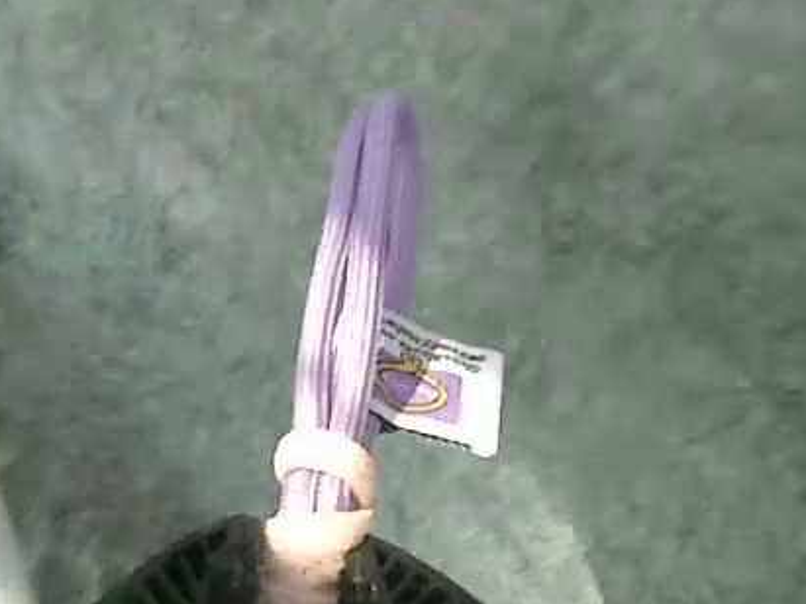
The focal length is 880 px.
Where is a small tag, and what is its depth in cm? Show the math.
Pixel: (438, 383)
Edges: (422, 434), (453, 341)
Size in pixels = √((453 - 422)² + (434 - 341)²) = 98 px
Physical size ≈ 1.6 cm
Distance from the camera = focal length · physical size / size in pixels = 880 · 1.6 / 98 = 14.4 cm
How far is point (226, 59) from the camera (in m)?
0.246
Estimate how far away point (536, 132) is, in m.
0.250
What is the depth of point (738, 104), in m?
0.251
